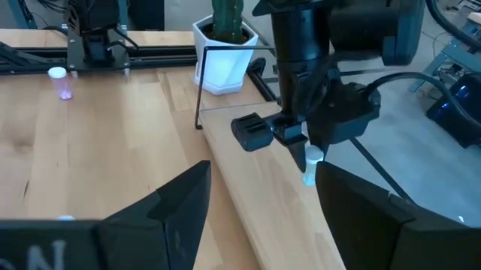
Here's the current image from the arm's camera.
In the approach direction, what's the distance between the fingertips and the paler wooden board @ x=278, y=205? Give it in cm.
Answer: 21.5
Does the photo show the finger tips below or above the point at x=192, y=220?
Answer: above
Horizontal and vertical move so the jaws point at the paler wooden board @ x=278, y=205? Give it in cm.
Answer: 4.8 right, 18.3 down
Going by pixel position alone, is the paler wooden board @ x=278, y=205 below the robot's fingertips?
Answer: yes
